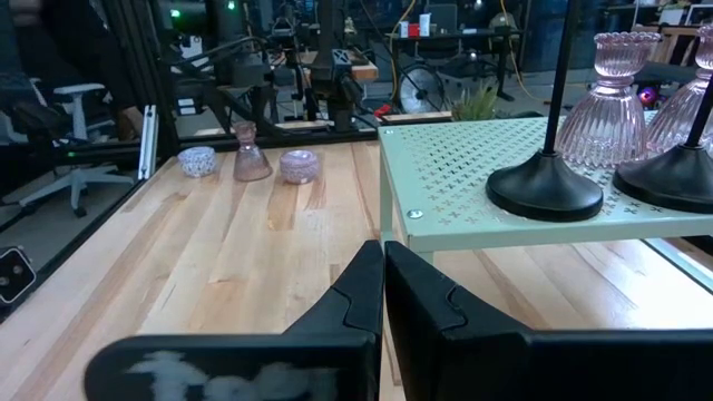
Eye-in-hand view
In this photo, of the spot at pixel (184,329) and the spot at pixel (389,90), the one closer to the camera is the spot at pixel (184,329).
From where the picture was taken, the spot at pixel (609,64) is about 26.3 centimeters away.
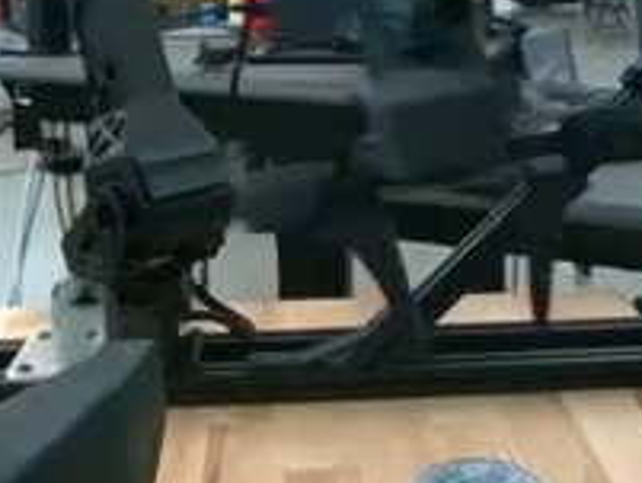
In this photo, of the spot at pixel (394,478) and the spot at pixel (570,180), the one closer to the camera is the spot at pixel (394,478).
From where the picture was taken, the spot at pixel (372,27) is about 46.7 centimeters away.
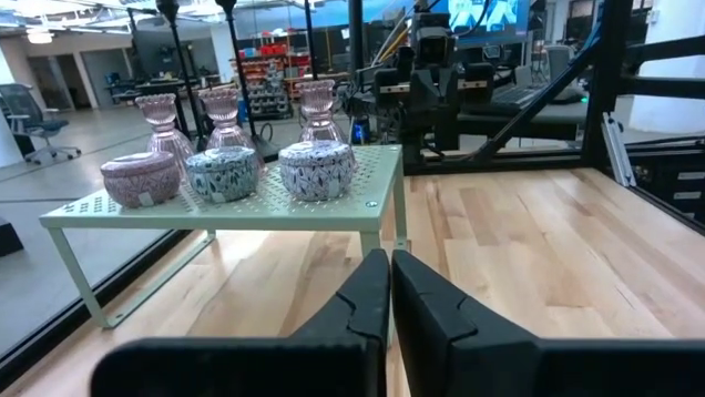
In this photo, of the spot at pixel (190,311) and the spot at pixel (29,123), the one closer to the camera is the spot at pixel (190,311).
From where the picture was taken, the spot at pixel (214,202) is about 34.2 centimeters away.
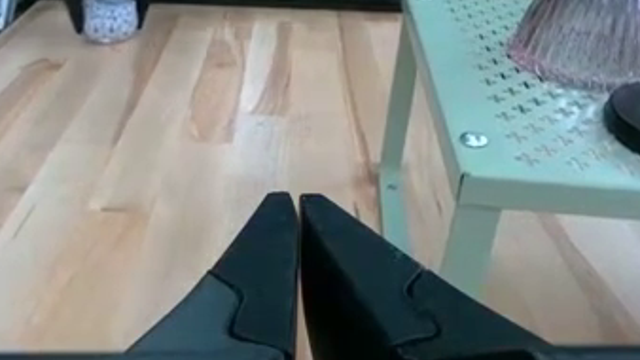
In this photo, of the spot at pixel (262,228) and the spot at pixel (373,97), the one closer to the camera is the spot at pixel (262,228).
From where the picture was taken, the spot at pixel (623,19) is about 25.9 centimeters away.
